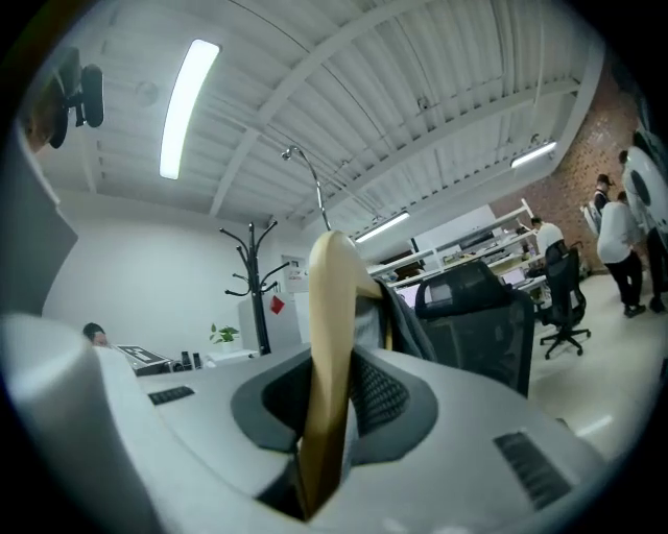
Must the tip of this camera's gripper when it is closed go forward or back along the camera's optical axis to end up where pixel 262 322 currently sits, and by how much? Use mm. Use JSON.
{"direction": "forward", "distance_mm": 549}

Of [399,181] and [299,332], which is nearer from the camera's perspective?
[299,332]

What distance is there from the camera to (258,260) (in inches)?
81.77

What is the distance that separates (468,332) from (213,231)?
8.481 feet

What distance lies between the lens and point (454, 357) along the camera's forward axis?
0.464 m

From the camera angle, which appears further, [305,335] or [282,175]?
[305,335]

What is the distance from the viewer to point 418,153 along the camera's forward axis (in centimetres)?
155.9

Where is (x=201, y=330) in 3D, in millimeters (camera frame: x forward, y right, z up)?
(1315, -1441, -700)

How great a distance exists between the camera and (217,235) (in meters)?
1.794

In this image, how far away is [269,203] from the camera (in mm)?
2199

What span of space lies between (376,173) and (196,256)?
2489 millimetres

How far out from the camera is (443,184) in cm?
244.2

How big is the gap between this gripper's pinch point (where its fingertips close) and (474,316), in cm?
62.6

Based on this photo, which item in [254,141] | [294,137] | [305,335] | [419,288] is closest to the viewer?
[419,288]

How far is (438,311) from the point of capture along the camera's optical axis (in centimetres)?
55.4

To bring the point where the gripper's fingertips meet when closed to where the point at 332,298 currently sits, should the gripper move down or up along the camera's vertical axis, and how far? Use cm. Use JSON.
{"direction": "up", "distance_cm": 3.2}

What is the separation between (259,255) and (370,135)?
2081 millimetres

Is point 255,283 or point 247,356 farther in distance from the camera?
point 247,356

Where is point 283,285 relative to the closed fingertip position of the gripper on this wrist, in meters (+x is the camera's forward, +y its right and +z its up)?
(2.005, -0.728, -0.229)

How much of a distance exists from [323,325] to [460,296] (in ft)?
2.053

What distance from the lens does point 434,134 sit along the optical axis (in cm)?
137.9

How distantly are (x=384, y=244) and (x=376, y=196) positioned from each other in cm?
155.1

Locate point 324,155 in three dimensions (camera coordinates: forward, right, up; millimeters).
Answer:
(1648, -146, 1295)

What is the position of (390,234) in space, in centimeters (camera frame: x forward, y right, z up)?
(375.1, 135.0, 76.6)

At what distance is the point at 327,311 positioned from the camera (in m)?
0.091

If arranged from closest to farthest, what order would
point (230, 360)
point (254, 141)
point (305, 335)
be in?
point (230, 360) → point (254, 141) → point (305, 335)

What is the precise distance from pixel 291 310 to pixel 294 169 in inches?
66.38
